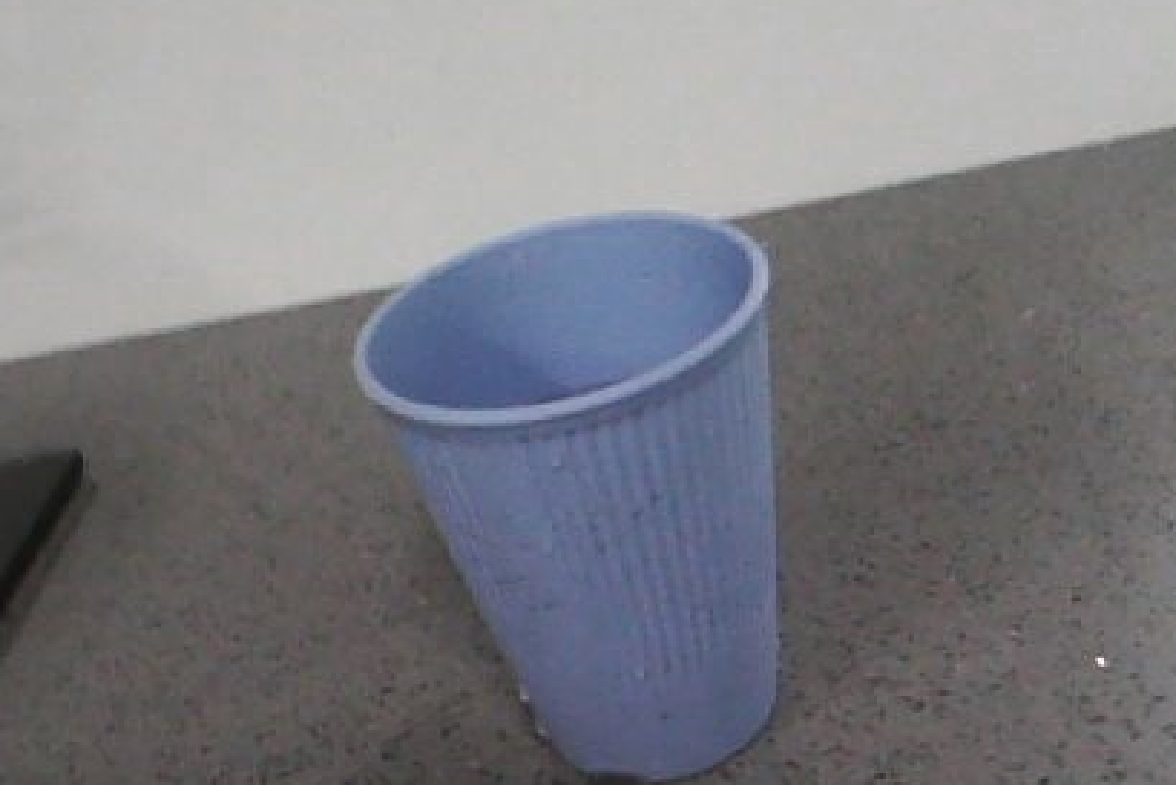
1. Sanity check: how long is the pale blue cup at pixel <590, 493> really? Tell me briefly.
It's 11.8 cm long.
2. What's the camera depth reading for the pale blue cup at pixel <590, 493>? Tell me briefly.
Its depth is about 25.1 cm.
3. Measure the width of the pale blue cup at pixel <590, 493> from the image. Tell me briefly.
I'd say 6.9 cm.
